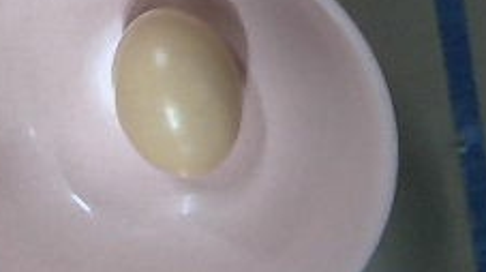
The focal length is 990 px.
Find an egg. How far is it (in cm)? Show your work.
Location: (176, 73)
Edges: (178, 9), (178, 174)
Apparent size = 174 - 9 = 165 px
True size ~ 5.3 cm
Depth = focal length * true size / apparent size = 990 * 5.3 / 165 = 31.8 cm
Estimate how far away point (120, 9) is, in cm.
33.5
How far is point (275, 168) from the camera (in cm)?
33.5
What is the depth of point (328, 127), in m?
0.324
